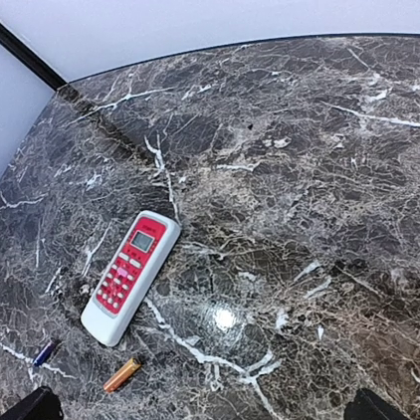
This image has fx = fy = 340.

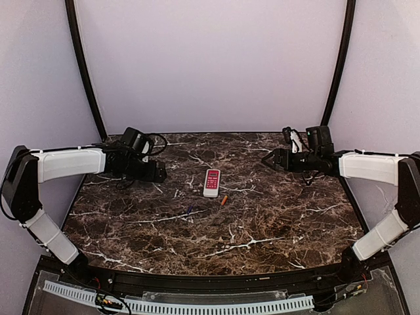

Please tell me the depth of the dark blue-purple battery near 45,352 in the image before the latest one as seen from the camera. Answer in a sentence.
The depth is 0.340 m.

